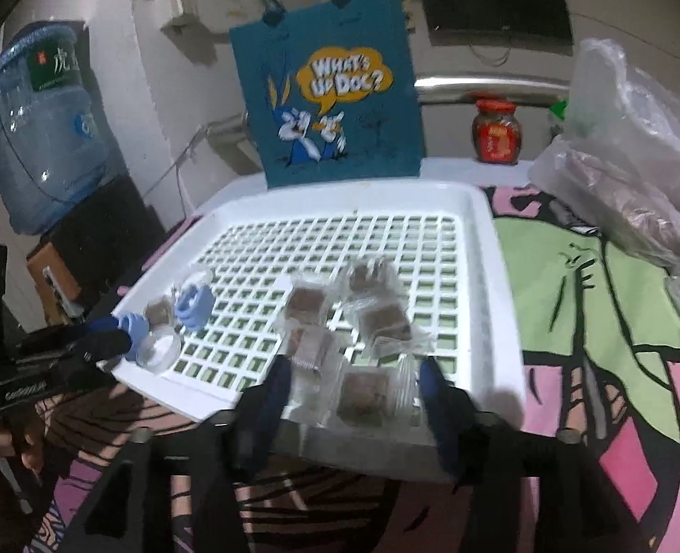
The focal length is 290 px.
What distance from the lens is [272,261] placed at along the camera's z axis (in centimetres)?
26.6

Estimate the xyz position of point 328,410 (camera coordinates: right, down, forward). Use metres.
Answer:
(-0.006, 0.068, 0.138)

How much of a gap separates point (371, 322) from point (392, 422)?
2.14 inches

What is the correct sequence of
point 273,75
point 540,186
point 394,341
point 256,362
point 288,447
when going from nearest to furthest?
1. point 288,447
2. point 394,341
3. point 256,362
4. point 540,186
5. point 273,75

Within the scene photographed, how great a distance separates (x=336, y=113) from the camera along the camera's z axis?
38.8cm

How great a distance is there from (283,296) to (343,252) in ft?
0.212

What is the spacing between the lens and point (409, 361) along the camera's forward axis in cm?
14.4

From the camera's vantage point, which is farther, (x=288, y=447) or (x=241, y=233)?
(x=241, y=233)

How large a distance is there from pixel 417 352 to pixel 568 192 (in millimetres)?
264

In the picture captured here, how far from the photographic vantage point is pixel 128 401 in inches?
7.01

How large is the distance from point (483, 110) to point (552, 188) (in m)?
0.180

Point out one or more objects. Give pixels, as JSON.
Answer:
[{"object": "clear-wrapped brown snack packet", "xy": [364, 397]}]

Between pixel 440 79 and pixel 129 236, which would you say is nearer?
pixel 440 79

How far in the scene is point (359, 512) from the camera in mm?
103

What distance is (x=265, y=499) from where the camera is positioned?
11.4 centimetres

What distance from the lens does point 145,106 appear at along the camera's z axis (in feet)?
1.279

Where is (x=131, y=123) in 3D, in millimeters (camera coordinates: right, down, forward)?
(-421, -309, 414)

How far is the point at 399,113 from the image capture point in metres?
0.356
